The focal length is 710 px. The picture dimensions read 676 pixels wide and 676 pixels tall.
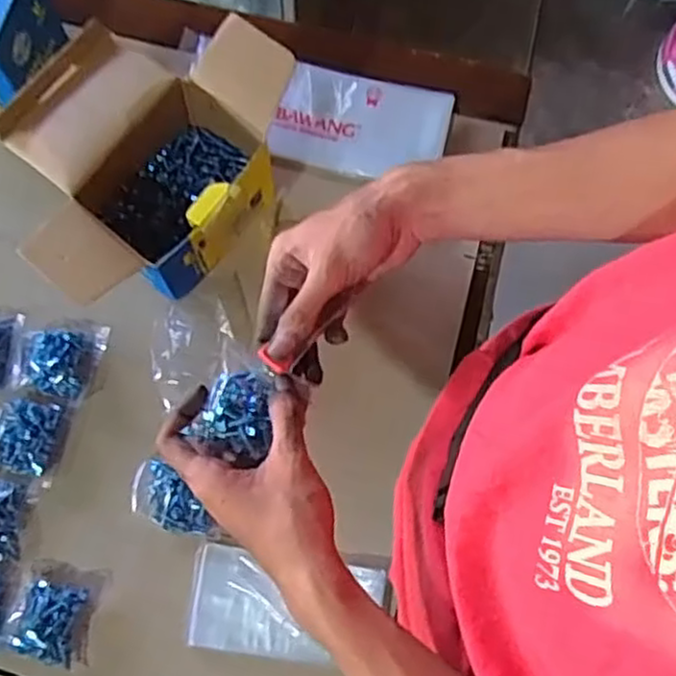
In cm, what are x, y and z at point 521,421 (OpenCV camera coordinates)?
(8.9, 4.0, 35.0)

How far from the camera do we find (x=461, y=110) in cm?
73.3

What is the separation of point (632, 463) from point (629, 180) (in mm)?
187

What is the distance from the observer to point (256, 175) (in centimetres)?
64.4

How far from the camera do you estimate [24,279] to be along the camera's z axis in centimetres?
64.5

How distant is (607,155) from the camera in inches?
15.87

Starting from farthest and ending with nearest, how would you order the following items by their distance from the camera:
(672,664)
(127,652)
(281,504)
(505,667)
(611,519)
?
(127,652)
(281,504)
(505,667)
(611,519)
(672,664)

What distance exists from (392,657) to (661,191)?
28.8 centimetres

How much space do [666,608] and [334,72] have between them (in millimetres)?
591

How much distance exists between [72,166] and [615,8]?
5.124ft

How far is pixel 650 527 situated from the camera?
0.896 ft

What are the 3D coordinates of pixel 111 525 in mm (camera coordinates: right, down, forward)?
(-193, 160, 596)

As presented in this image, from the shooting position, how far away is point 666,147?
0.391 metres

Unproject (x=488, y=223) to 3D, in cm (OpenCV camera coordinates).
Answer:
(9.1, -6.9, 44.0)

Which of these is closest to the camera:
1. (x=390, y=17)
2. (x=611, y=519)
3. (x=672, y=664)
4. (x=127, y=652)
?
(x=672, y=664)

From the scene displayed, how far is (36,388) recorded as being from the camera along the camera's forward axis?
60.9cm

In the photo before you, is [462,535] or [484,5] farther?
[484,5]

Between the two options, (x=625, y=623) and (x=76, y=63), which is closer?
(x=625, y=623)

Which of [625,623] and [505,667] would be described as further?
[505,667]

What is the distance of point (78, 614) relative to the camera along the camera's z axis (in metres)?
0.564

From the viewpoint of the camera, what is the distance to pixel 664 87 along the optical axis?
1.602 metres

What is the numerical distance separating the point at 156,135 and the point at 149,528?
353mm

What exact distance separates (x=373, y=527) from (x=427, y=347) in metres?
0.165
